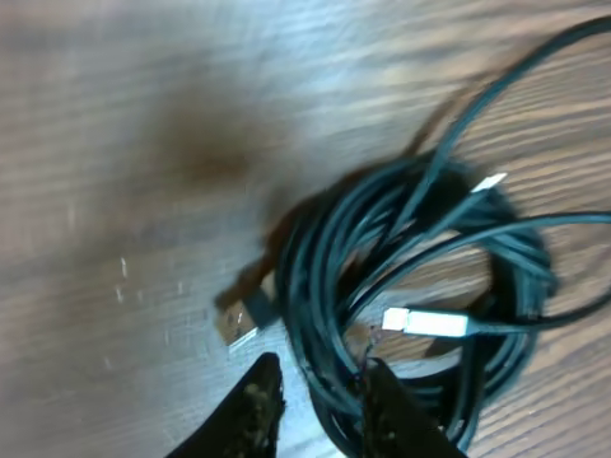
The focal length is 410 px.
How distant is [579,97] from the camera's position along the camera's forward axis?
149 millimetres

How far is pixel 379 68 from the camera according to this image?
0.447 ft

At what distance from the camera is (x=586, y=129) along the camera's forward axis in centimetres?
15.3

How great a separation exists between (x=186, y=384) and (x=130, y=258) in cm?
5.3

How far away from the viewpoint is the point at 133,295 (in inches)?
5.73

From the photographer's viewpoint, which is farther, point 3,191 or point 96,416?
point 96,416

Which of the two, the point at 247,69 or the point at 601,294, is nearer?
the point at 247,69

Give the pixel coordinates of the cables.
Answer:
[428, 293]

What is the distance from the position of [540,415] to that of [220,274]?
0.164m

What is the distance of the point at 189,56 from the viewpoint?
0.419 feet

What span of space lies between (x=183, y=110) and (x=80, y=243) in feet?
0.182

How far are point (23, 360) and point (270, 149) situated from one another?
4.41 inches

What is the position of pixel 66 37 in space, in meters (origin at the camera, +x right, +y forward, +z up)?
(-0.069, 0.122, 0.055)

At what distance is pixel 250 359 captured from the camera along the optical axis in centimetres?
15.9

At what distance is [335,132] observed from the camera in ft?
0.460

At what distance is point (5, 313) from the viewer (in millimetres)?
141

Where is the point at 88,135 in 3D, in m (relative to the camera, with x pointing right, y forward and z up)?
(-0.066, 0.130, 0.029)

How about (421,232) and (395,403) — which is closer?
(395,403)
